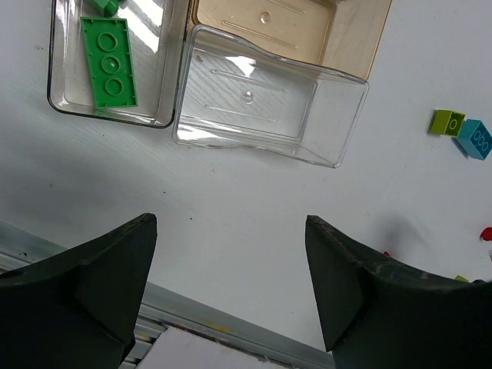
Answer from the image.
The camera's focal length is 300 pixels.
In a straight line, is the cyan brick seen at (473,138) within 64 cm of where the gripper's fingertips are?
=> yes
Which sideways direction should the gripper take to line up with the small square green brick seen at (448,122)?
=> right
